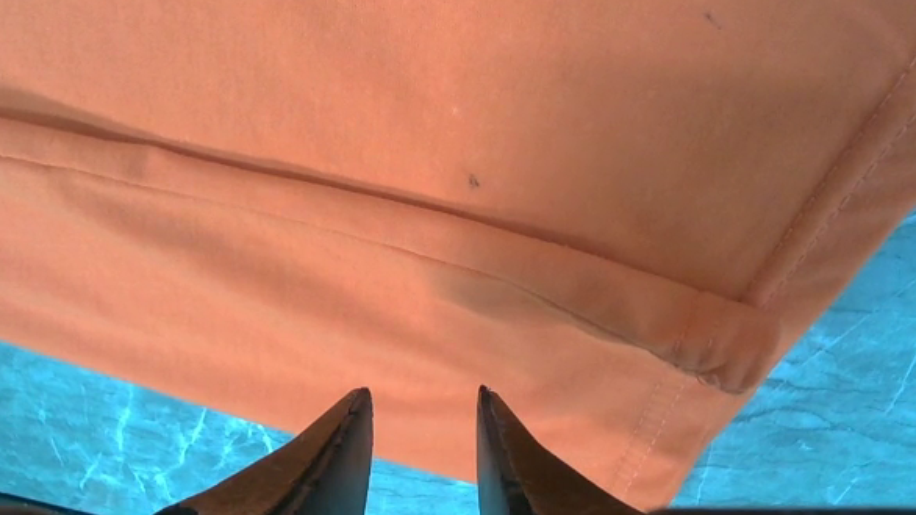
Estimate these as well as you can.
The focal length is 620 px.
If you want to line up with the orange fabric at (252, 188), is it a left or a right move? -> For alignment with the orange fabric, the direction of travel is left.
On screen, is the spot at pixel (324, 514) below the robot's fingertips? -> Yes.
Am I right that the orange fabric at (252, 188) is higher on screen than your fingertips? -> Yes.
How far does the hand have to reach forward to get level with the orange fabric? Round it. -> The axial distance from the jaws to the orange fabric is 5 cm.
